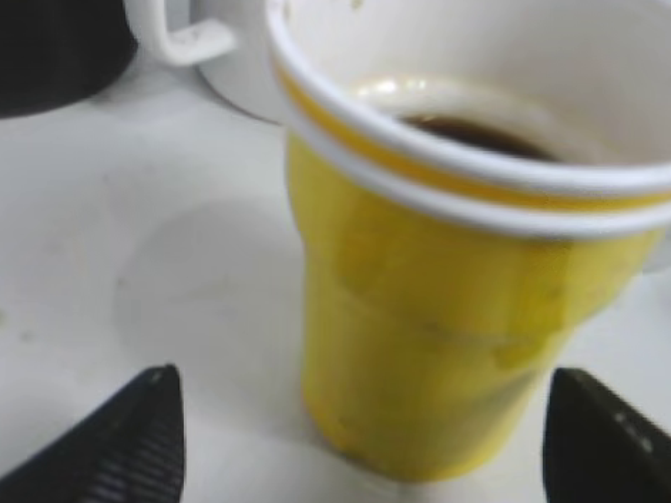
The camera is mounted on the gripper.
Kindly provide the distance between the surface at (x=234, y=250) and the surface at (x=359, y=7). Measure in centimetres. Approximately 8.0 centimetres.
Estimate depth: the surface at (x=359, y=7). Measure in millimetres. Approximately 123 millimetres.
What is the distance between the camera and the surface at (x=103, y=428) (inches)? Approximately 3.6 inches.
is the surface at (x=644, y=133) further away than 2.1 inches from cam Yes.
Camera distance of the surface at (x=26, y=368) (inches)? Approximately 5.9 inches.
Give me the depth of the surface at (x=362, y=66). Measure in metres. Approximately 0.129 metres.
